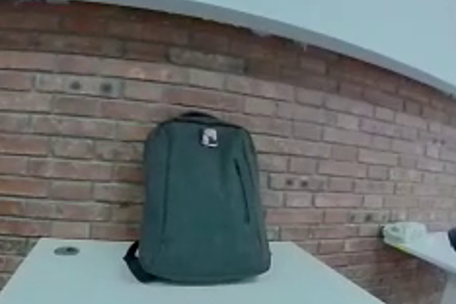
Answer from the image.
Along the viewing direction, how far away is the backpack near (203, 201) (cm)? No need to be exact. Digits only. 62
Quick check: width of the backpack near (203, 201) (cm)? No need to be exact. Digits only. 26
